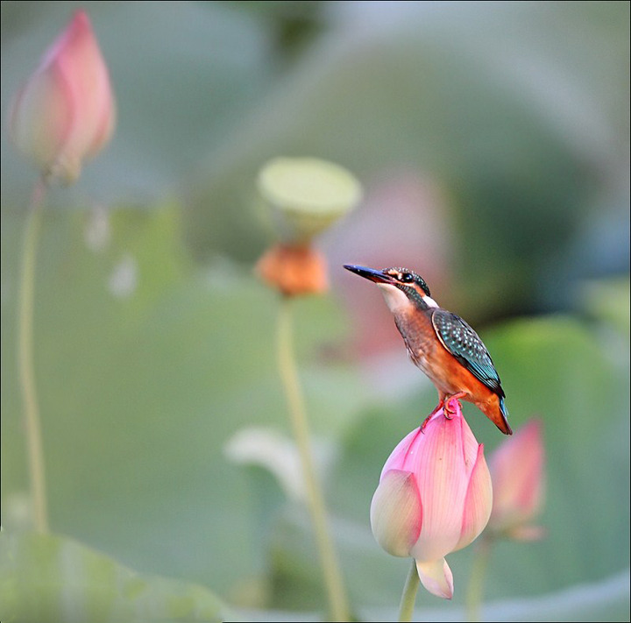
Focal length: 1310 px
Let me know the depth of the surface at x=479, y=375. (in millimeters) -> Roughly 838mm
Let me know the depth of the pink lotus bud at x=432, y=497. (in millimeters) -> Roughly 844mm
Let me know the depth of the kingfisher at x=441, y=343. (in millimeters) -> Roughly 833mm
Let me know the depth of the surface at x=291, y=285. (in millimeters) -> Roughly 1222mm
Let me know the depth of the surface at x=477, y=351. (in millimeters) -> Roughly 842mm
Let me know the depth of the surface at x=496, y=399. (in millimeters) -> Roughly 849mm
